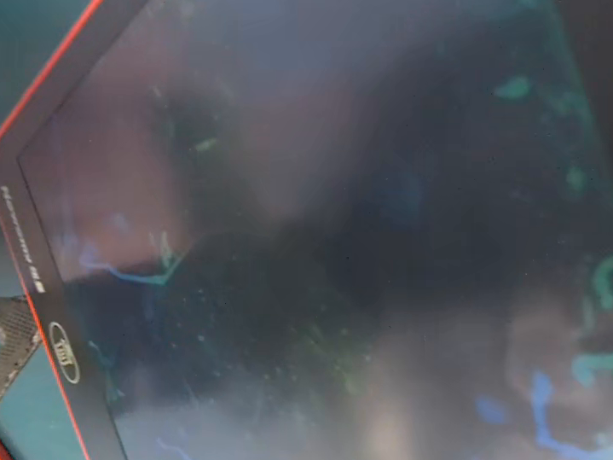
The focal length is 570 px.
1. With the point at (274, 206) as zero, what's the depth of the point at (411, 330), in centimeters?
-2.1
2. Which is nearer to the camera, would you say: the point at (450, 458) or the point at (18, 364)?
point at (450, 458)
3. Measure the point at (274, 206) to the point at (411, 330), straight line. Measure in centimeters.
4.1
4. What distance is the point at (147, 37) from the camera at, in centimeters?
15.1
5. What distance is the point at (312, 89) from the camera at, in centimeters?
11.8
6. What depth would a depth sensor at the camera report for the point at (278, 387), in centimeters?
13.8
